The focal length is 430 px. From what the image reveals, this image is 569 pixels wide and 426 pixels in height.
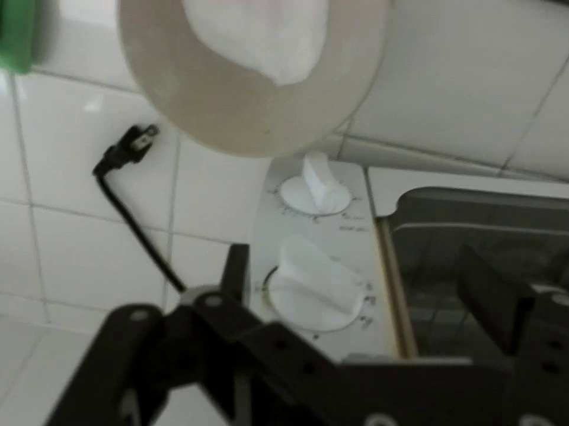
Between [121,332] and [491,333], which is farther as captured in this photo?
[491,333]

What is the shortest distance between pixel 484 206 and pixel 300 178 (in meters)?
0.118

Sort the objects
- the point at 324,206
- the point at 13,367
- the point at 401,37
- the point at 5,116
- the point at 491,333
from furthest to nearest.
the point at 13,367 → the point at 5,116 → the point at 401,37 → the point at 324,206 → the point at 491,333

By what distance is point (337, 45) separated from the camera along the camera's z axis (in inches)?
9.20

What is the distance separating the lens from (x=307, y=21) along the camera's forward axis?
0.237m

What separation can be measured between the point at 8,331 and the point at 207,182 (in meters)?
0.260

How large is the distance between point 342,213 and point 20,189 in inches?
10.06

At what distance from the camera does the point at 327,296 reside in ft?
0.590

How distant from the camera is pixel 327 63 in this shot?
242mm

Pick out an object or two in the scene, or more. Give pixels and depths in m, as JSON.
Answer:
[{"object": "top knob", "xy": [323, 189], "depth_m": 0.232}]

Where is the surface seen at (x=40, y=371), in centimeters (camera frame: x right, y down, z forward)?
(-21.7, 14.1, 38.2)

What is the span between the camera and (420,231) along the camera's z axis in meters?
0.266

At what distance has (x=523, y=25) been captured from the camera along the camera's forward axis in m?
0.250

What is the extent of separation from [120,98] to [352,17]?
160 millimetres

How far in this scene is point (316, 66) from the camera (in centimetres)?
24.7

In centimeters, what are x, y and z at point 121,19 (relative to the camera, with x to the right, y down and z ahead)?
(-7.5, -8.9, 20.0)

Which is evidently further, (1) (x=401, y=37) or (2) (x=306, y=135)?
(1) (x=401, y=37)

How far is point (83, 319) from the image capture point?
413 mm
